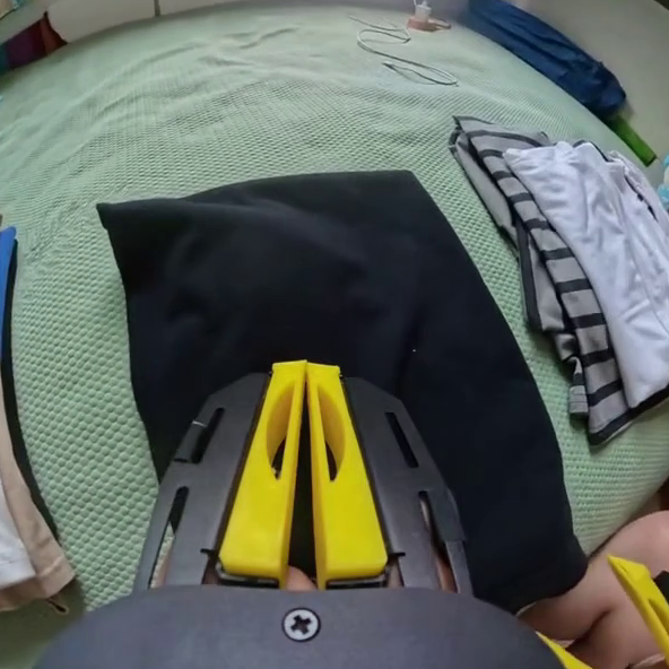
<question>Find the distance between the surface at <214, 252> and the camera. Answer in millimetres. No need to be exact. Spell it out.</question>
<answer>two hundred forty-eight millimetres</answer>
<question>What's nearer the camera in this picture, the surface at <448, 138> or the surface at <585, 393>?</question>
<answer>the surface at <585, 393></answer>
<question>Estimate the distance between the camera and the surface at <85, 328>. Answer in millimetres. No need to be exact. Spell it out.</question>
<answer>two hundred twenty-four millimetres</answer>
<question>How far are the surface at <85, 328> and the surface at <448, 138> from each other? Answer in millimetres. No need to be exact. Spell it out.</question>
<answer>five hundred twenty-two millimetres</answer>
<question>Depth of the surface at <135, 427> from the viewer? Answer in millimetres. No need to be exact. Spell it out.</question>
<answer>two hundred four millimetres</answer>
